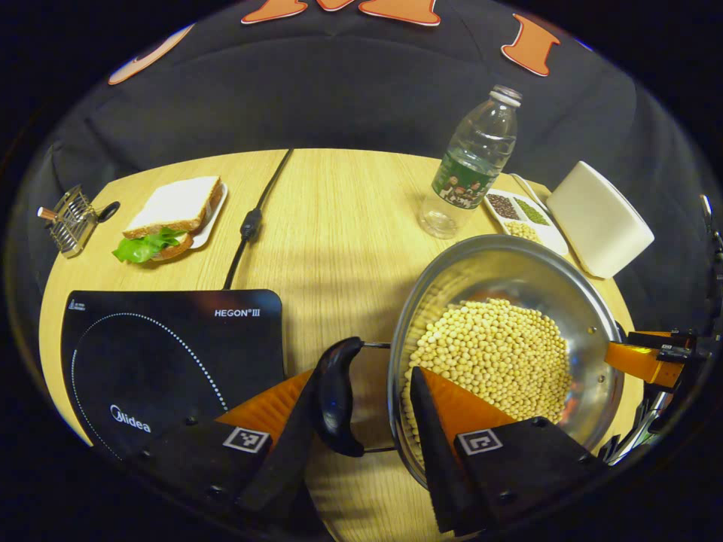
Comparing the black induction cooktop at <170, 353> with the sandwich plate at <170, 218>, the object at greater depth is the sandwich plate.
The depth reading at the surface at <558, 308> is 194 mm.
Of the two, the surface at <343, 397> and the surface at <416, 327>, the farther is the surface at <416, 327>.
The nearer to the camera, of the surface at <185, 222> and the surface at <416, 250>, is the surface at <185, 222>.
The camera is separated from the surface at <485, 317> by 199 mm.
